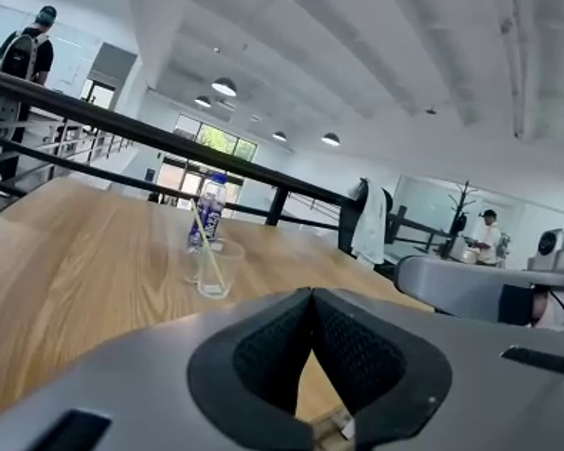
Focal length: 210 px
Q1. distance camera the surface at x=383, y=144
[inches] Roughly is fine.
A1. Approx. 204in.

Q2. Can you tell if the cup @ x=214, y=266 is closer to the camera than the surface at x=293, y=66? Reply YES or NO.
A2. YES.

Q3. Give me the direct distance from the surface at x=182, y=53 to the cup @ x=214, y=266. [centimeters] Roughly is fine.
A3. Approx. 634cm.

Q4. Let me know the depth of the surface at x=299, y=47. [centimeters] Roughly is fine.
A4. Approx. 341cm.

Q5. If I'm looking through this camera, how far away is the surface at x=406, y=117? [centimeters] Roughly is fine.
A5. Approx. 446cm.

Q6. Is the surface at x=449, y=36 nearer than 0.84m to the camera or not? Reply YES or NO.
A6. NO.

